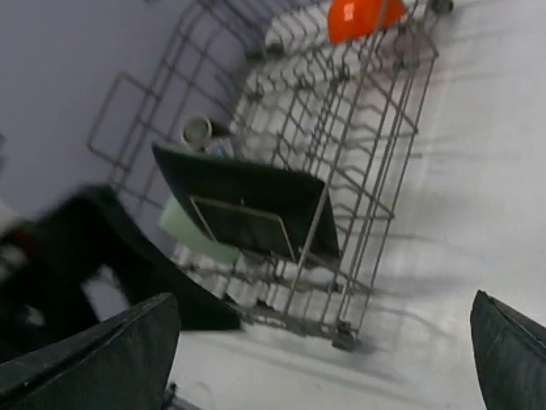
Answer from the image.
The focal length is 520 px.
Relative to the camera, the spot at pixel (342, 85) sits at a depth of 76.9 cm.
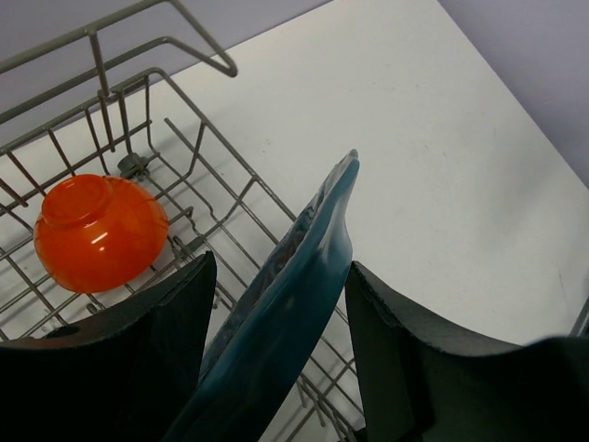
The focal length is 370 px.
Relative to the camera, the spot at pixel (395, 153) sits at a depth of 58.0 cm.
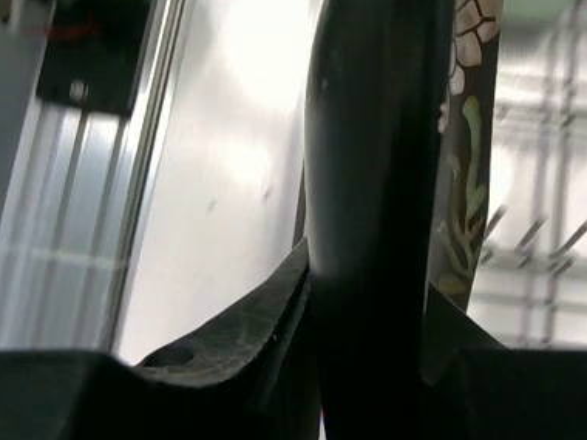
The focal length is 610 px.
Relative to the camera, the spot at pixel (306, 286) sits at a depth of 10.4 cm.
